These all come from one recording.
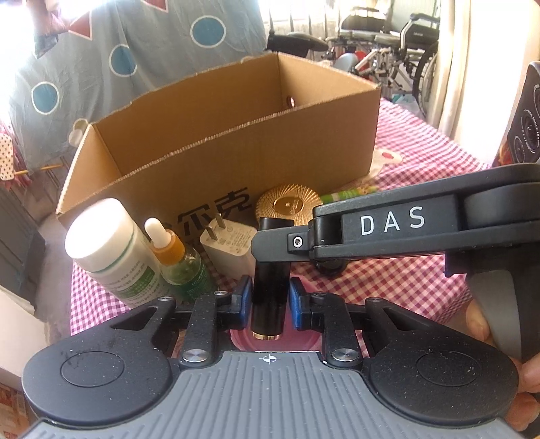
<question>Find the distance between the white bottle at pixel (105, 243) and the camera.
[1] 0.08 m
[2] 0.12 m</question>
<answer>2</answer>
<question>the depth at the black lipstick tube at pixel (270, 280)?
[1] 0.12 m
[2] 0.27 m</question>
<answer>1</answer>
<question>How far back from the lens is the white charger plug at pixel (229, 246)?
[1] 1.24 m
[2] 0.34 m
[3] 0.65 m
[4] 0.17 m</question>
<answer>4</answer>
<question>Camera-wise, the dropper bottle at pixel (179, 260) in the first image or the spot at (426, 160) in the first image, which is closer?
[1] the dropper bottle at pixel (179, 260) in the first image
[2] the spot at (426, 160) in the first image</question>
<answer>1</answer>
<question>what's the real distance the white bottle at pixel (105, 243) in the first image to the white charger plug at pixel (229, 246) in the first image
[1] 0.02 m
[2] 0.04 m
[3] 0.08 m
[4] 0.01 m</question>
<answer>3</answer>
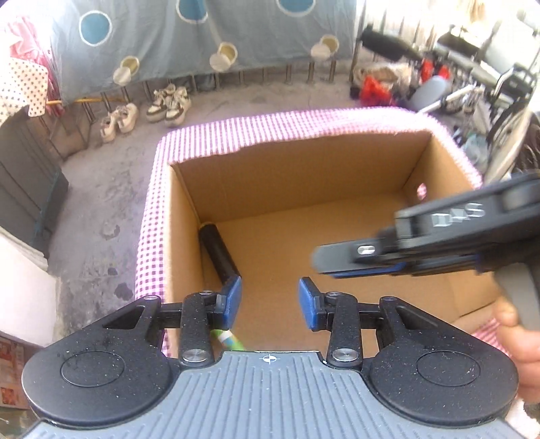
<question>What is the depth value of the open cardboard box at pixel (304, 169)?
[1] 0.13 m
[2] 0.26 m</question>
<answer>2</answer>
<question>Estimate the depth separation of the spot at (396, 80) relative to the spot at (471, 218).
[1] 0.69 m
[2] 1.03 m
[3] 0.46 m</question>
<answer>2</answer>
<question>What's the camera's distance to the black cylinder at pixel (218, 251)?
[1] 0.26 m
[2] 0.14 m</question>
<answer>1</answer>
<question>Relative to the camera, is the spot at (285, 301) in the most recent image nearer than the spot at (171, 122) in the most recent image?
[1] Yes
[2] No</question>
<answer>1</answer>
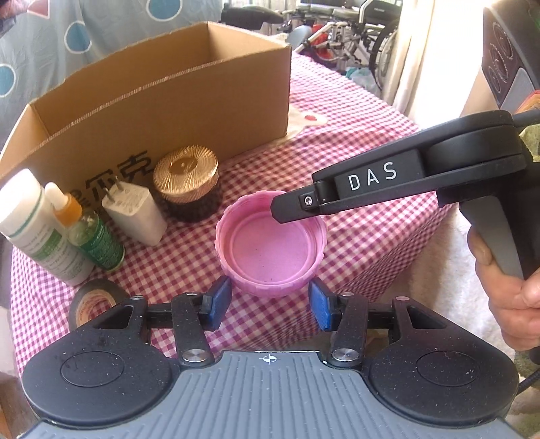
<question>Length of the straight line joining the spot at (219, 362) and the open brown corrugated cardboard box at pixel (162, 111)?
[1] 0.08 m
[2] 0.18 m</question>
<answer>2</answer>
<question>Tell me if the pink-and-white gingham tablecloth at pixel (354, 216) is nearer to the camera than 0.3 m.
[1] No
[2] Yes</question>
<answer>2</answer>
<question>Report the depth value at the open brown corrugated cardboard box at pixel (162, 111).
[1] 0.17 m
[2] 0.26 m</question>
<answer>1</answer>
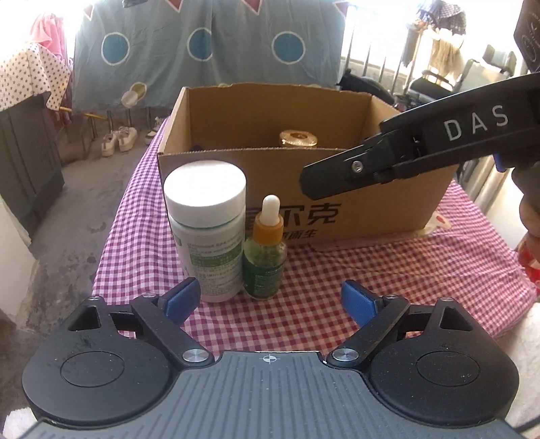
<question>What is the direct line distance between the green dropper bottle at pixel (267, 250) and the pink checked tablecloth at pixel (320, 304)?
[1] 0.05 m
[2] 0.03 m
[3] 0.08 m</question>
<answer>3</answer>
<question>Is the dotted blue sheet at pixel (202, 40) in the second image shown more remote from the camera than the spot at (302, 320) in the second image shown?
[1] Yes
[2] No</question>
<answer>1</answer>
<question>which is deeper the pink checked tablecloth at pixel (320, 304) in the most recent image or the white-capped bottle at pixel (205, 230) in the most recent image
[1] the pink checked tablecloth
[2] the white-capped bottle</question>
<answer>1</answer>
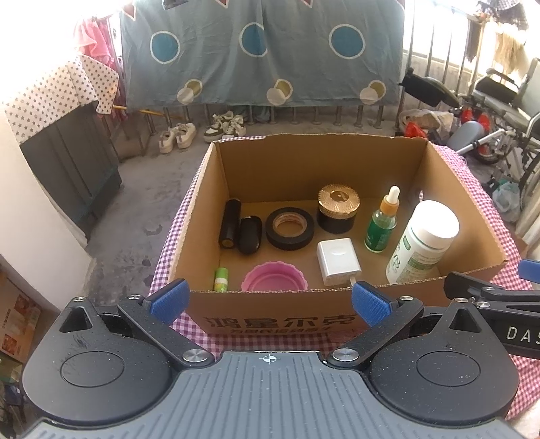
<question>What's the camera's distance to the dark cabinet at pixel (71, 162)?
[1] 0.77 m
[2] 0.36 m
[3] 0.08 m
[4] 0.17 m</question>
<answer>1</answer>
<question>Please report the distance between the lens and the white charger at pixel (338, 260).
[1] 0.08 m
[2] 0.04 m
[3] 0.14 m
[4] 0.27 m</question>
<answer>4</answer>
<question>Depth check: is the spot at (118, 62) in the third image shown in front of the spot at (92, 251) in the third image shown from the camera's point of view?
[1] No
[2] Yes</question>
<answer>1</answer>
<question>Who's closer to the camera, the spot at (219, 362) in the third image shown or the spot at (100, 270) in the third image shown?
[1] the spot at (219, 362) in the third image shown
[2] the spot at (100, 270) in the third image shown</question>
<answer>1</answer>
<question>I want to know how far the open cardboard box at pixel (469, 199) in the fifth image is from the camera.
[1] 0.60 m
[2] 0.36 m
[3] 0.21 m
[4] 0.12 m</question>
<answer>3</answer>
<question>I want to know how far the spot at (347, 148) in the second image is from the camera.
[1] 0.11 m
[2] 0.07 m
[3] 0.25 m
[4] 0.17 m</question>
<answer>3</answer>
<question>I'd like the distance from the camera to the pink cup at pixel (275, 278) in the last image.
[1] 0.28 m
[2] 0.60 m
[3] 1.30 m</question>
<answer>1</answer>
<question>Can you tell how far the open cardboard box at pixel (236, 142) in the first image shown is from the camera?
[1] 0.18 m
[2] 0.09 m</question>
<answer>1</answer>
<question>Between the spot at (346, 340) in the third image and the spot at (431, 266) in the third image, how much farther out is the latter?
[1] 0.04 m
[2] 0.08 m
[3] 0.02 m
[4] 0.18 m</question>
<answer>4</answer>
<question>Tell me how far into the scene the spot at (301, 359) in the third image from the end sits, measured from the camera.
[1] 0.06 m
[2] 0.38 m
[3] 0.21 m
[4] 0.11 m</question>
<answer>1</answer>
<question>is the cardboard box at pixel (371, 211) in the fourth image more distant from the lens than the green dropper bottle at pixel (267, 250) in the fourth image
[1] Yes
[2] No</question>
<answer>1</answer>
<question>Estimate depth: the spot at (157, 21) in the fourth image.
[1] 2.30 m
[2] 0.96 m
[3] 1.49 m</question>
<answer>2</answer>
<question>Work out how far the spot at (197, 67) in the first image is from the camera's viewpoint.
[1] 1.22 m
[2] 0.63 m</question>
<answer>1</answer>
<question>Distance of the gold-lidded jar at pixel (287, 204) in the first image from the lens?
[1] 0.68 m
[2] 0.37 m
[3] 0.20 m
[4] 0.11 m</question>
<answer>3</answer>
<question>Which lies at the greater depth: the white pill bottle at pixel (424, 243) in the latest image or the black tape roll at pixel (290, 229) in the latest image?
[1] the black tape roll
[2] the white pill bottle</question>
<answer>1</answer>
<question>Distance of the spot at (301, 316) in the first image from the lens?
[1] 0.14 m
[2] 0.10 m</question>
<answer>2</answer>
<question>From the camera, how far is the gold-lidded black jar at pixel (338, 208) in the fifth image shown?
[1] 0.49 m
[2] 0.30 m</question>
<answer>2</answer>
